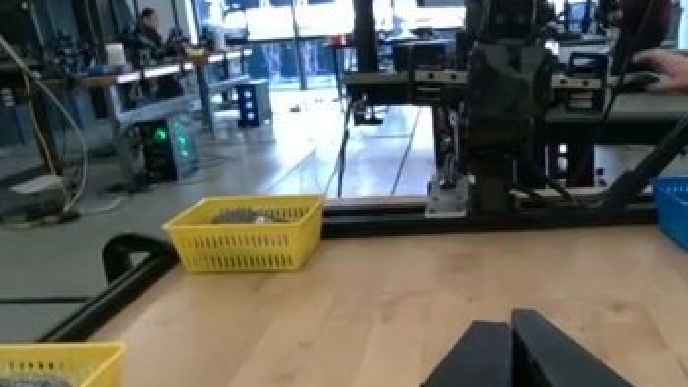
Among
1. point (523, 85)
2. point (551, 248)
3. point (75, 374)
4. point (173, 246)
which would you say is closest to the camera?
point (75, 374)

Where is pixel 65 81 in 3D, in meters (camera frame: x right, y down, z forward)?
(-1.807, -0.735, 4.586)

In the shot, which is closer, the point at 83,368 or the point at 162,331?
the point at 83,368

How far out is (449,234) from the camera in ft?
2.381

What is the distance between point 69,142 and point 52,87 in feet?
1.842

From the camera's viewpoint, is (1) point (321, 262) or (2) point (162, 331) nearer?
(2) point (162, 331)

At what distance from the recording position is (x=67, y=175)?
510.3cm

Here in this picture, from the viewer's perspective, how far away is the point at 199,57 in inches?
190.38

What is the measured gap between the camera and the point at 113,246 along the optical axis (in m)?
0.746

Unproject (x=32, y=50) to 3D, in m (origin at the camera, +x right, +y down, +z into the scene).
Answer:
(-2.016, -0.939, 4.602)

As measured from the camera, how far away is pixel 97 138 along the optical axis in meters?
5.014

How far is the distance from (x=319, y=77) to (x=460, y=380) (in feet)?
16.179

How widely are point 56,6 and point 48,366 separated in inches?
189.06

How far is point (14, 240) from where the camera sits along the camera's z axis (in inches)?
155.05

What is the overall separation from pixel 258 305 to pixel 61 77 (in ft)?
14.558

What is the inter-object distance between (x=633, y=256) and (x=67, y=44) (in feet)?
15.434

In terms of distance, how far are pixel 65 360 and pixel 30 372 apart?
21 mm

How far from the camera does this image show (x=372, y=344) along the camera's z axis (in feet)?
1.657

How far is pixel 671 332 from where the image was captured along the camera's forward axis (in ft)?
1.485

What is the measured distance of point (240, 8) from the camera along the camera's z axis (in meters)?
4.938

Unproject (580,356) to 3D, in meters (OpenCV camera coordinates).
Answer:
(0.032, 0.022, 0.081)

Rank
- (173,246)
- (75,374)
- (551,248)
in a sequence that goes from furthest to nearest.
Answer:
(173,246), (551,248), (75,374)
